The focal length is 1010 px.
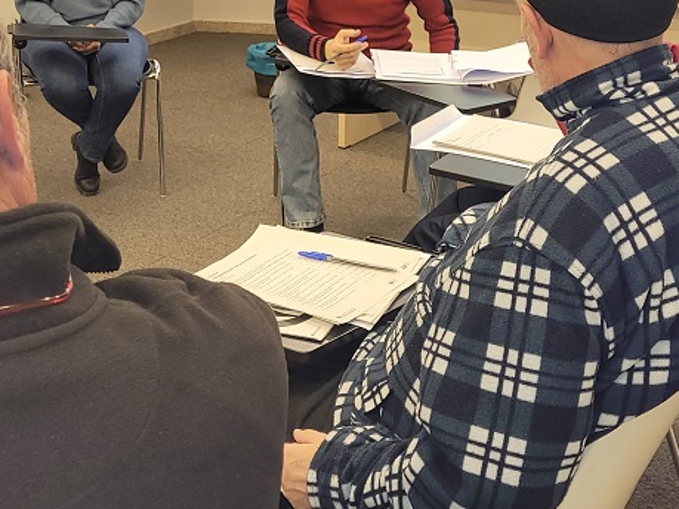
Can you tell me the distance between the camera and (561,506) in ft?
3.59

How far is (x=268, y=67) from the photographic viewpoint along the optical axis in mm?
4839

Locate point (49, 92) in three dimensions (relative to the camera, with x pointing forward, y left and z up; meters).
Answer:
(3.60, 1.04, 0.58)

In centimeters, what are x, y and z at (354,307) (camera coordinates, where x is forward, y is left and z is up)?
(137, -2, -7)

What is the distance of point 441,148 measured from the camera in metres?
2.07

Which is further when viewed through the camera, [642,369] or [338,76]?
[338,76]

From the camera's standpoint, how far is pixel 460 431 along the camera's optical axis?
40.9 inches

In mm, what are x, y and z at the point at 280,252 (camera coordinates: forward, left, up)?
(1530, 89, 4)

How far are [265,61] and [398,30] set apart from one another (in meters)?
1.65

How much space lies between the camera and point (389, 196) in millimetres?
3722

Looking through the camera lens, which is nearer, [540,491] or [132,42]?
[540,491]

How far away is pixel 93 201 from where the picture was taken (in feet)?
11.9

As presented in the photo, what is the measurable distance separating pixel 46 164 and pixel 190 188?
688mm

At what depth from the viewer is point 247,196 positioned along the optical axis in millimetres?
3685

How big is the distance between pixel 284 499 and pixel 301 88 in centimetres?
211

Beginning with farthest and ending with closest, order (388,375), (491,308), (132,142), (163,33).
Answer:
(163,33) → (132,142) → (388,375) → (491,308)

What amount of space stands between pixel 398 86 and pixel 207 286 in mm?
2045

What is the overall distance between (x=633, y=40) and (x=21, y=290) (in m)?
0.73

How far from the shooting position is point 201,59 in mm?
5693

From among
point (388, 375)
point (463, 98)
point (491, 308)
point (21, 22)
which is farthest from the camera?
point (21, 22)

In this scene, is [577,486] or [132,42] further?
[132,42]

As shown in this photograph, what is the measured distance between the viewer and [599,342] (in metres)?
1.00

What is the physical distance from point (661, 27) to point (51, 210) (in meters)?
0.72
